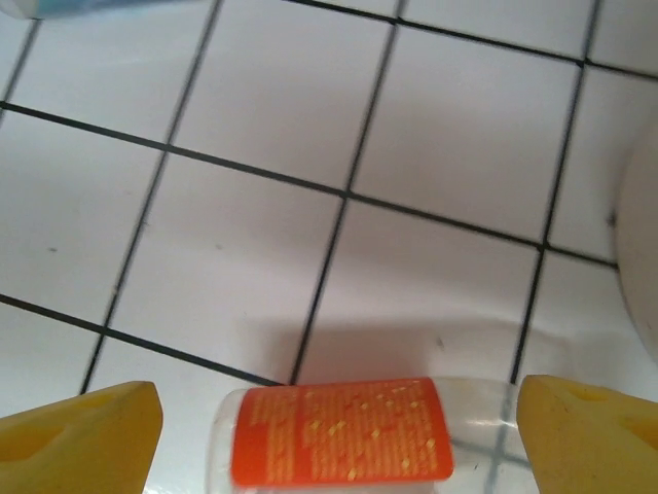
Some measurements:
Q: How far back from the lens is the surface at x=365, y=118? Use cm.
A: That's 21 centimeters.
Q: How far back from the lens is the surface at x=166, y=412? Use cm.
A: That's 20 centimeters.
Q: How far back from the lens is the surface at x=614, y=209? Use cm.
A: That's 20 centimeters.
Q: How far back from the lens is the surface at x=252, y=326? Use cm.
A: That's 20 centimeters.
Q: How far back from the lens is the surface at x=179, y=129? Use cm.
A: That's 22 centimeters.
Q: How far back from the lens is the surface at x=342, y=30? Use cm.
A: That's 22 centimeters.
